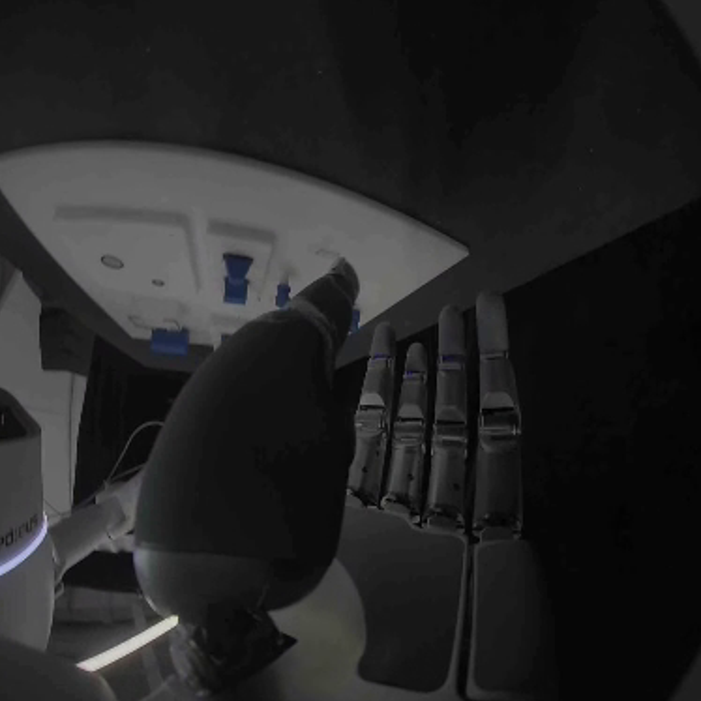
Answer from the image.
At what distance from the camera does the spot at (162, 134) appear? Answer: 9.3 centimetres
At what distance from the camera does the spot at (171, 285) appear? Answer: 20.6 centimetres
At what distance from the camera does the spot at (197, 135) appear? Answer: 10.1 centimetres
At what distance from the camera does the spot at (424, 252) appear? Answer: 20.3 centimetres
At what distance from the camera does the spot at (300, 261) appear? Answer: 20.4 centimetres
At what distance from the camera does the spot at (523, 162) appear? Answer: 12.6 centimetres
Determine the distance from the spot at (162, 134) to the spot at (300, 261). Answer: 13.0 centimetres
